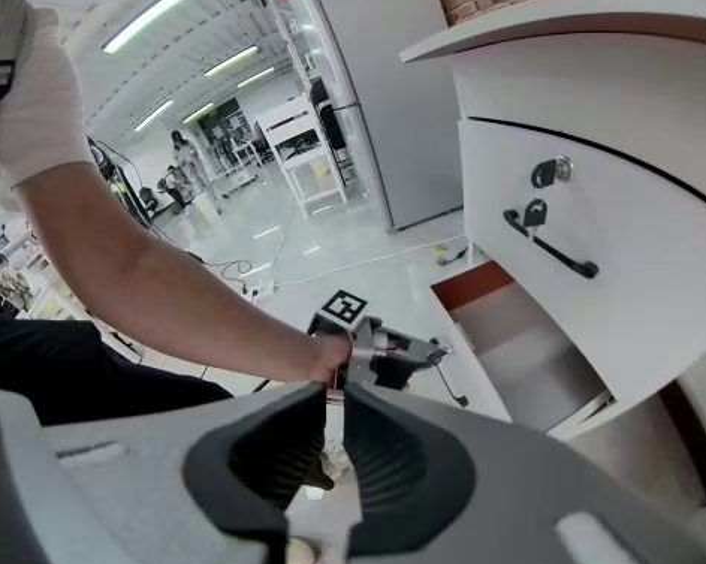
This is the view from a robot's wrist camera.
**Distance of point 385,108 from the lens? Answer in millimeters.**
Maybe 812 millimetres.

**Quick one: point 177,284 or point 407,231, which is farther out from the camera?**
It's point 407,231.

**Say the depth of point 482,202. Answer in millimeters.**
268 millimetres or so.

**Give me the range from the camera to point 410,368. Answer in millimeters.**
Maybe 329 millimetres.

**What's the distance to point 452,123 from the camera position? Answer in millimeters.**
About 893 millimetres.

